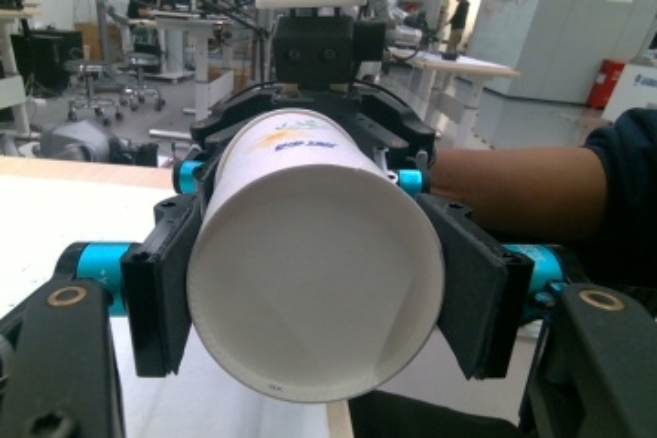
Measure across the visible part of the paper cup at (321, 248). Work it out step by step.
Actual span ≈ 5.2 cm
Edge pixels: (213, 357), (387, 183)
Span in the image = sqrt((387 - 213)^2 + (357 - 183)^2) = 246 px
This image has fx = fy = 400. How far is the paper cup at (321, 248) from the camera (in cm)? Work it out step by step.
Depth = focal length * actual span / span in the image = 400 * 5.2 / 246 = 8.5 cm
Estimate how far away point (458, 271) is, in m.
0.085
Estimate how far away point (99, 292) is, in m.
0.070
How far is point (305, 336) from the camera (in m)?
0.085
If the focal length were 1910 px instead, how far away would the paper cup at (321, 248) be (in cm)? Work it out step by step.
Depth = focal length * actual span / span in the image = 1910 * 5.2 / 246 = 40.4 cm
